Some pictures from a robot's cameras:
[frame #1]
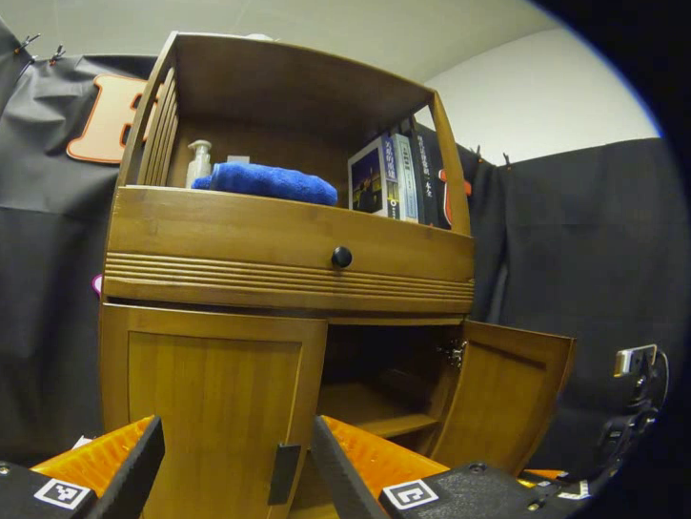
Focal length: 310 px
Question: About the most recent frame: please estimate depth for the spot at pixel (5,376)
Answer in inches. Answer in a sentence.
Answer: The spot at pixel (5,376) has a depth from the camera of 9.9 inches.

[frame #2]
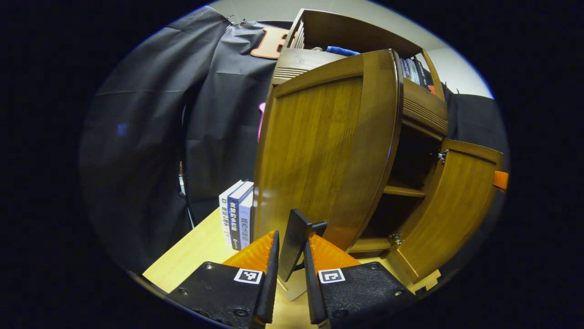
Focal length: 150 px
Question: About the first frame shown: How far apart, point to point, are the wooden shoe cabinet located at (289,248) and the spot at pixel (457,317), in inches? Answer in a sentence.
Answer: As the crow flies, the wooden shoe cabinet located at (289,248) to the spot at pixel (457,317) is 11.4 inches.

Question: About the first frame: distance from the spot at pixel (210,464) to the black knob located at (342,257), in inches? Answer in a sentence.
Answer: The straight-line distance between the spot at pixel (210,464) and the black knob located at (342,257) is 14.1 inches.

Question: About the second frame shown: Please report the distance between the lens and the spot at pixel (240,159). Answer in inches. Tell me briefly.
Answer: The depth of the spot at pixel (240,159) is 24.8 inches.

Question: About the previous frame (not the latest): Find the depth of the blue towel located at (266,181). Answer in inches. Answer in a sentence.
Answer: Looking through the camera, the blue towel located at (266,181) is about 14.5 inches away.

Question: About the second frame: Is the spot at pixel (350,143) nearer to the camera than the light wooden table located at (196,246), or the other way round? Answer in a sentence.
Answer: Comparing the light wooden table located at (196,246) and the spot at pixel (350,143), the smaller distance from the camera belongs to the spot at pixel (350,143).

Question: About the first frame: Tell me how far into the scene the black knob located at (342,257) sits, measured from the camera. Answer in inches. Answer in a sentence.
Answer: The black knob located at (342,257) appears at a camera distance of 14.1 inches.

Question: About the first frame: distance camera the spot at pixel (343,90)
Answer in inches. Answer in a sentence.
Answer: The spot at pixel (343,90) has a depth from the camera of 23.1 inches.

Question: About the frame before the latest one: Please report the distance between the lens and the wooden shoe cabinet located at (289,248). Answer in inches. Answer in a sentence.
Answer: The depth of the wooden shoe cabinet located at (289,248) is 13.4 inches.

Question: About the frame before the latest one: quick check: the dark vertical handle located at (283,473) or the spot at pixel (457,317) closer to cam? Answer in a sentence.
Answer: For the dark vertical handle located at (283,473) versus the spot at pixel (457,317), closer to the camera is the dark vertical handle located at (283,473).

